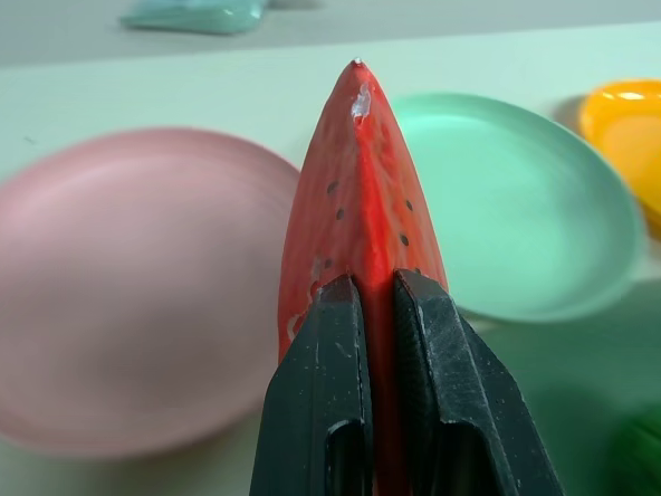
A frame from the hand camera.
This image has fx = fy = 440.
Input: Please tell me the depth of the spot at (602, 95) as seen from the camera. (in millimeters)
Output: Roughly 371 millimeters.
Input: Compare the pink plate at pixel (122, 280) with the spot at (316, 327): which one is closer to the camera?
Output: That's the spot at (316, 327).
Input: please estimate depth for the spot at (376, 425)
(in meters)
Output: Close to 0.074 meters.
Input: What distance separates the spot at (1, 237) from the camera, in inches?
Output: It's about 9.6 inches away.
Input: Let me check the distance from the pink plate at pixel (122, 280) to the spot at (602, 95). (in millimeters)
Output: That's roughly 399 millimeters.
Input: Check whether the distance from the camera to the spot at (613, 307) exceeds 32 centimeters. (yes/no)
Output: No.
